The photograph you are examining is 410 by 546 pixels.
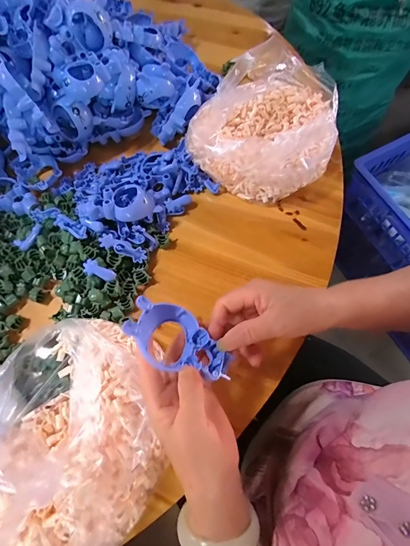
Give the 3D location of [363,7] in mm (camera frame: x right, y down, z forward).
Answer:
(385, -647, 712)

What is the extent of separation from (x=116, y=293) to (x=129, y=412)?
0.440 feet

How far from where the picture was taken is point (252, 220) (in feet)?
1.317

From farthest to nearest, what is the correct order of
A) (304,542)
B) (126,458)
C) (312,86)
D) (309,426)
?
(312,86) > (309,426) > (126,458) > (304,542)

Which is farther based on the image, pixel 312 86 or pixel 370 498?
pixel 312 86

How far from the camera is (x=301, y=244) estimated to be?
38.3cm

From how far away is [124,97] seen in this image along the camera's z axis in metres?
0.420

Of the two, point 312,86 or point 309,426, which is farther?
point 312,86

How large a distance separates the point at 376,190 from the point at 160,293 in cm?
75.5

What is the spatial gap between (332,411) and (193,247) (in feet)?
0.872

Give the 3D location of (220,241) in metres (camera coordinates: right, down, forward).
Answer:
(0.021, -0.042, 0.394)

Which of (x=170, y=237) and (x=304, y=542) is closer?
(x=304, y=542)

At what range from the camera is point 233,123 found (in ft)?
1.459

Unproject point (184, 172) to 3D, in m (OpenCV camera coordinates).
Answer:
(-0.029, -0.144, 0.418)

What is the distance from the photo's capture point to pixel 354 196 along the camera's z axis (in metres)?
0.930

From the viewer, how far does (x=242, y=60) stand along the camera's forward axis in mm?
373

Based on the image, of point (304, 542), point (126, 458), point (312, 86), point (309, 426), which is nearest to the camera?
point (304, 542)

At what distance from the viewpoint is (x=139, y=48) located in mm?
451

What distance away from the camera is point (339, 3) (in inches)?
27.98

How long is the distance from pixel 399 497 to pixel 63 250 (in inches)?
15.93

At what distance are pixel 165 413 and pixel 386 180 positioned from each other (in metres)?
1.031

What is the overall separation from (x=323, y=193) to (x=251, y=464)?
1.248 ft

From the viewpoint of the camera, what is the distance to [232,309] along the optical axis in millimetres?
278
